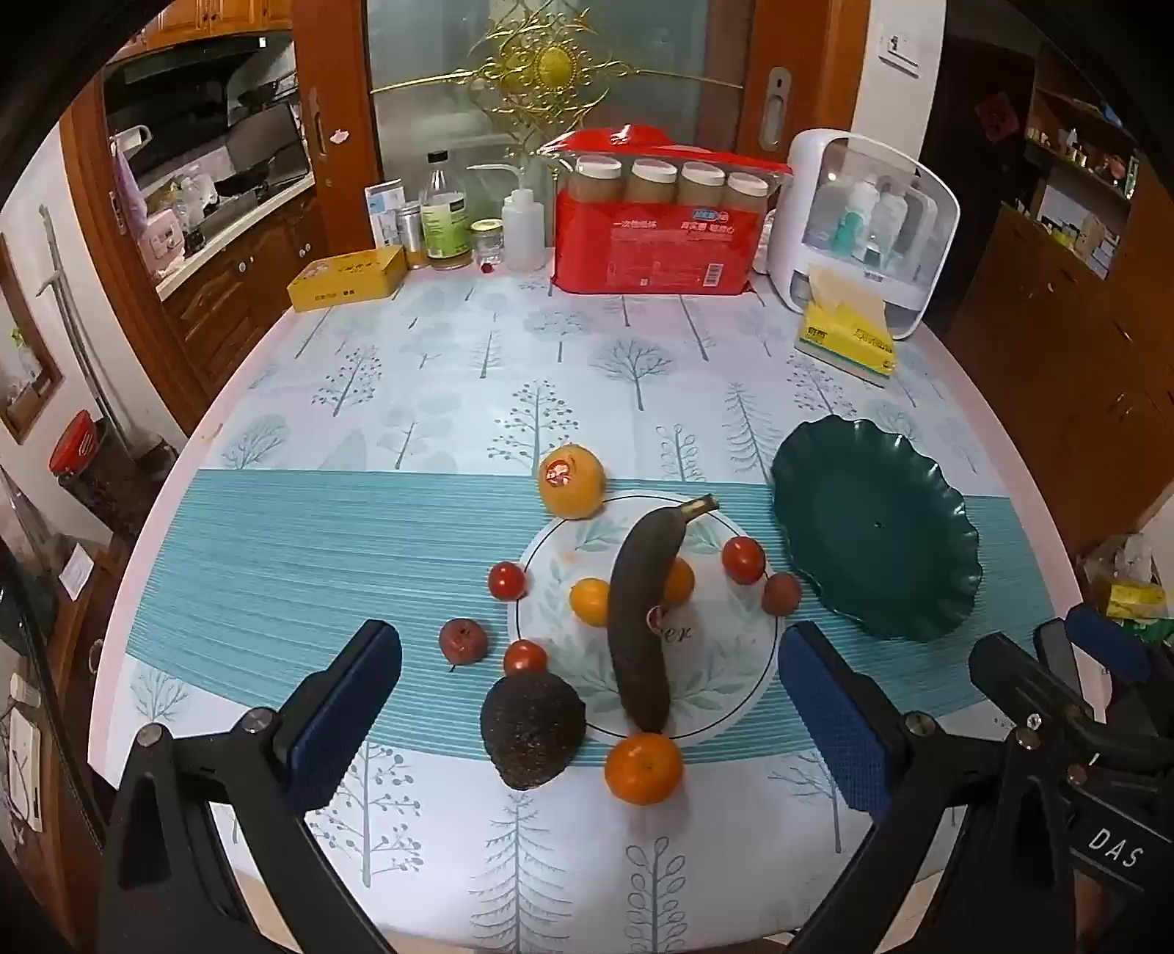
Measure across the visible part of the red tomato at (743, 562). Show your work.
Physical size ≈ 3.5 cm
Edge pixels: (743, 536), (743, 584)
Size in the image = 584 - 536 = 48 px
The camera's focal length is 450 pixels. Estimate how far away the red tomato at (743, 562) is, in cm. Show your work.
Depth = focal length × physical size / size in the image = 450 × 3.5 / 48 = 32.8 cm
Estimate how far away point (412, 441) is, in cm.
40.6
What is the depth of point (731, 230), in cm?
49.7
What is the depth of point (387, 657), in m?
0.101
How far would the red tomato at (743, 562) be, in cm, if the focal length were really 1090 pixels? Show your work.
Depth = focal length × physical size / size in the image = 1090 × 3.5 / 48 = 79.5 cm
